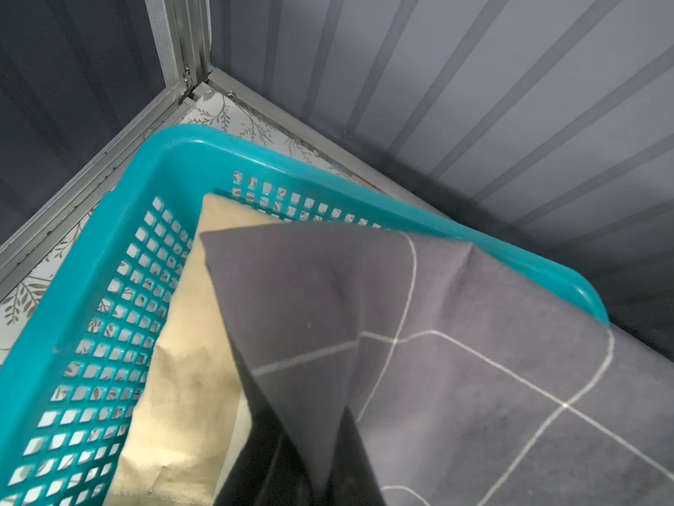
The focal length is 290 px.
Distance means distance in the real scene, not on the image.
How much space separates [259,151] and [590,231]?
0.35 meters

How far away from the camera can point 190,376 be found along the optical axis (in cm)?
17.8

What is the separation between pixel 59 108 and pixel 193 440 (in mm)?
288

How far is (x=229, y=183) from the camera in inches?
7.92

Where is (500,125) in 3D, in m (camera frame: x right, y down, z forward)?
(0.151, -0.111, 0.286)

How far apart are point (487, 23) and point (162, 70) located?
1.116ft

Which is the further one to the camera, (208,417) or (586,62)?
(586,62)

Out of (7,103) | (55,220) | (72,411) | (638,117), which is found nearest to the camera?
(72,411)

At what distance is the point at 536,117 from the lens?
0.27 m

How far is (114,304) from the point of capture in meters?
0.16

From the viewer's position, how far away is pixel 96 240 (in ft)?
0.47

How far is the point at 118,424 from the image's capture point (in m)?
0.18

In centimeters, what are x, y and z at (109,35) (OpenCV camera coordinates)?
(-21.3, -19.0, 25.7)

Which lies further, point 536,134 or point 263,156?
point 536,134

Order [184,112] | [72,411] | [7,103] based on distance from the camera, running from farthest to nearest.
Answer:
[184,112], [7,103], [72,411]

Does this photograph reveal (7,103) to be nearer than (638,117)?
Yes

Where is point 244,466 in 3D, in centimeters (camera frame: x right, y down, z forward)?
(-2.0, 4.2, 5.9)

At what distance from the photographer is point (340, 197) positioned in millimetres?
201

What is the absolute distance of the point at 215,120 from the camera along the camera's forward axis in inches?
12.29

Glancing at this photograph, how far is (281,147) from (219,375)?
9.34 inches

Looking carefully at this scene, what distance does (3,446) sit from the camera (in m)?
0.11

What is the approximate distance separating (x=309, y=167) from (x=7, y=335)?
0.826 ft

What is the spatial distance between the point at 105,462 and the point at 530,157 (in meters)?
0.41
